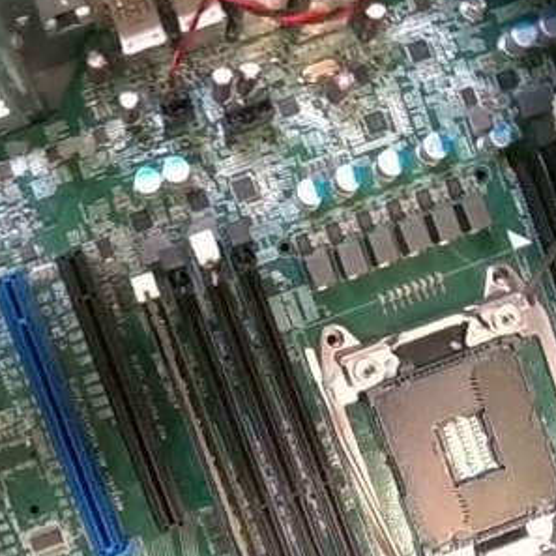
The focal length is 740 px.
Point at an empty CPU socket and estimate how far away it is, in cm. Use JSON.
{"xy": [470, 457], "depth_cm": 23.4}
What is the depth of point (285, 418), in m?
0.231
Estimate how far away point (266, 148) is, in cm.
23.1
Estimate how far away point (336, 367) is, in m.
0.231
